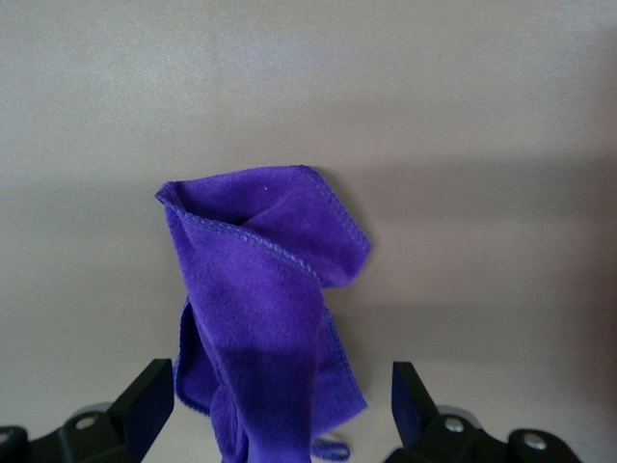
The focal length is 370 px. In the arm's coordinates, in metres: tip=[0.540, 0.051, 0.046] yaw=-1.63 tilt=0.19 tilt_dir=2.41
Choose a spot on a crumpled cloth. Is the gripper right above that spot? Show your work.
Crumpled cloth: pixel (265, 309)
Where the gripper would land: (286, 368)
Gap right in the picture ~ -0.008 m
Gap up in the picture ~ 0.030 m
Picture right, in the arm's axes = (cos(yaw), sin(yaw)) = (cos(-1.63), sin(-1.63)) = (-0.059, -0.998)
Picture up, in the arm's axes = (-sin(yaw), cos(yaw)) = (0.998, -0.059)
Move = gap right * picture right + gap up * picture up = -0.008 * (-0.059, -0.998) + 0.030 * (0.998, -0.059) = (0.030, 0.006) m
Goal = tip + move = (0.540, 0.051) + (0.030, 0.006) = (0.570, 0.057) m
Distance to move = sqrt(0.030**2 + 0.006**2) = 0.031 m
Lined up (within 0.02 m)? 0.031 >= 0.02, so no
